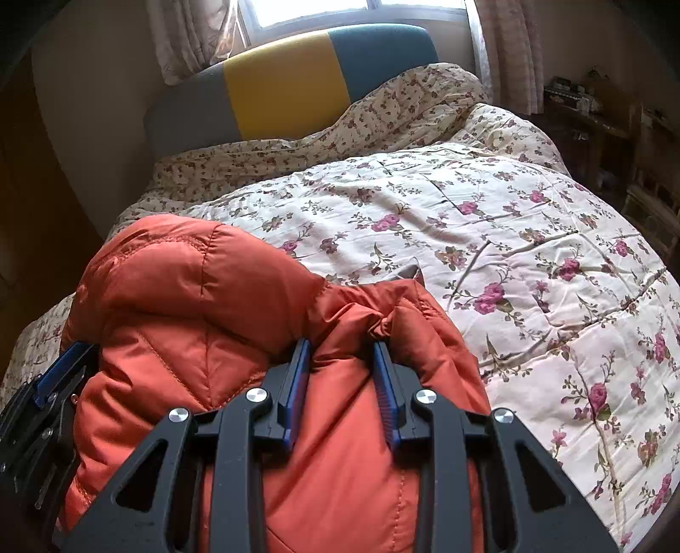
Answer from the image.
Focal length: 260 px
Query: The point at (389, 146) is how far from the camera? Answer in inches. Digits only.
Result: 29.1
Query: What distance separates the point at (465, 384) from the camera? Answer in inches. Digits only.
Result: 3.8
Query: Taking the point at (177, 337) as the closer one, how much farther is the point at (391, 158)? Answer in inches. Digits only.
Result: 15.8
Query: What is the distance between the point at (333, 441) and the point at (174, 226), measured point to point? Answer in inches. Digits only.
Result: 4.8
Query: How far is the point at (170, 420) from where the picture was taken? Answer in inches. Digits only.
Result: 2.3
